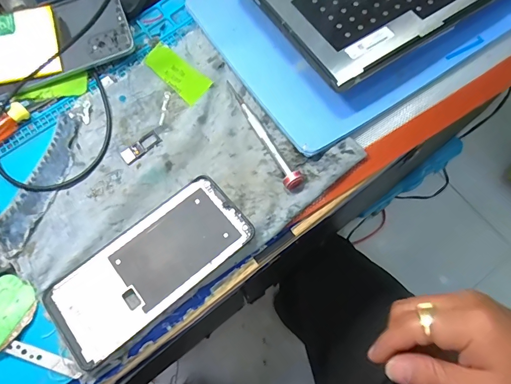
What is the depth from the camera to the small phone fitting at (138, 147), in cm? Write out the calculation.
Edges: (123, 160), (158, 135)
Real span parallel to the image plane ≈ 3.9 cm
Span in the image = √((158 − 123)² + (160 − 135)²) = 43 px
Focal length ≈ 380 px
Depth = focal length × real span ÷ span in the image = 380 × 3.9 ÷ 43 = 34.5 cm
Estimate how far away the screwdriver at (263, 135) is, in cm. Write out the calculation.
Edges: (227, 82), (304, 180)
Real span parallel to the image plane ≈ 11.2 cm
Span in the image = √((304 − 227)² + (180 − 82)²) = 125 px
Depth = focal length × real span ÷ span in the image = 380 × 11.2 ÷ 125 = 34.0 cm
